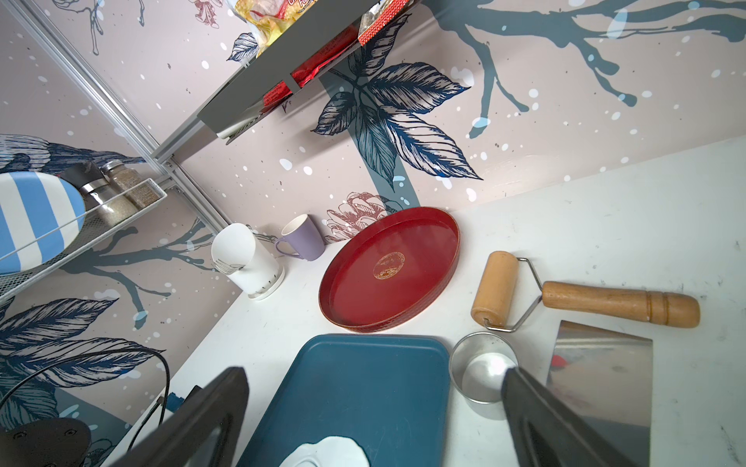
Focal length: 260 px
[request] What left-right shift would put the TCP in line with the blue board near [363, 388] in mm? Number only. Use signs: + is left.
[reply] +16
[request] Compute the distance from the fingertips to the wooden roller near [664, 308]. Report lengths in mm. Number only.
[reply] 297
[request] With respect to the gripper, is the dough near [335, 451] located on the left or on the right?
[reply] left
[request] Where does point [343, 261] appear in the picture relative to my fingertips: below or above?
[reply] Above.
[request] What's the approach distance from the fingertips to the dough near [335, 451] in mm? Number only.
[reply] 100
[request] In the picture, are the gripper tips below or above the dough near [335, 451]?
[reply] Above.
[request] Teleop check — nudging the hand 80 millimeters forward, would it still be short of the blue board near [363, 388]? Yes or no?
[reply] Yes.
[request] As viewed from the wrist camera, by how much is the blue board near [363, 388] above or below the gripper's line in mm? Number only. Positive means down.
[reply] +242
